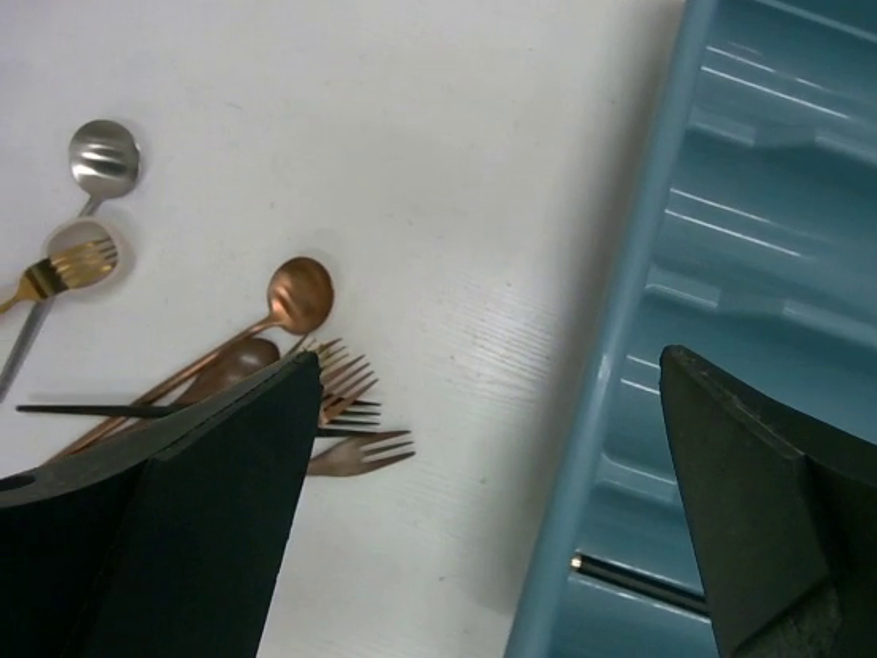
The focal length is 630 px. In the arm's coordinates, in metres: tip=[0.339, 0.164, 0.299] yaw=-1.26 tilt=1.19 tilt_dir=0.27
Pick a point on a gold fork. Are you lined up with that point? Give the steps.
Gold fork: pixel (83, 264)
Going straight down, the gripper lands at: (463, 439)
Error right in the picture ≈ -0.239 m
Error up in the picture ≈ 0.104 m
Picture right, in the arm's axes = (cos(yaw), sin(yaw)) = (cos(-1.26), sin(-1.26)) = (0.306, -0.952)
Picture up, in the arm's axes = (-sin(yaw), cos(yaw)) = (0.952, 0.306)
Move = error right * picture right + error up * picture up = -0.239 * (0.306, -0.952) + 0.104 * (0.952, 0.306) = (0.026, 0.259) m
Goal = tip + move = (0.339, 0.164) + (0.026, 0.259) = (0.365, 0.423) m
Length of the move = sqrt(0.026^2 + 0.259^2) = 0.260 m
Lined up (within 0.02 m)? 0.260 >= 0.02, so no
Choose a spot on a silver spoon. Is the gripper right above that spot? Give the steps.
Silver spoon: pixel (104, 156)
Going straight down, the gripper lands at: (463, 439)
Error right in the picture ≈ -0.241 m
Error up in the picture ≈ 0.180 m
Picture right, in the arm's axes = (cos(yaw), sin(yaw)) = (cos(-1.26), sin(-1.26)) = (0.306, -0.952)
Picture up, in the arm's axes = (-sin(yaw), cos(yaw)) = (0.952, 0.306)
Move = error right * picture right + error up * picture up = -0.241 * (0.306, -0.952) + 0.180 * (0.952, 0.306) = (0.098, 0.285) m
Goal = tip + move = (0.339, 0.164) + (0.098, 0.285) = (0.437, 0.449) m
Length of the move = sqrt(0.098^2 + 0.285^2) = 0.301 m
Lined up (within 0.02 m)? 0.301 >= 0.02, so no
